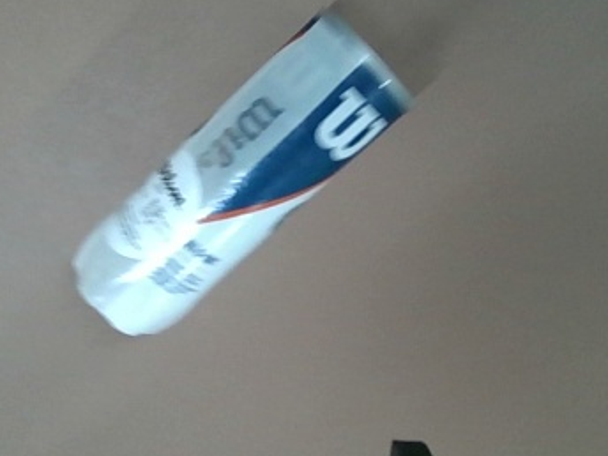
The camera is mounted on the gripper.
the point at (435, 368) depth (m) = 0.477
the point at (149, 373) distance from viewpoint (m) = 0.471
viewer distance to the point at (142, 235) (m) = 0.376
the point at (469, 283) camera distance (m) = 0.463
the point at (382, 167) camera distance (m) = 0.440
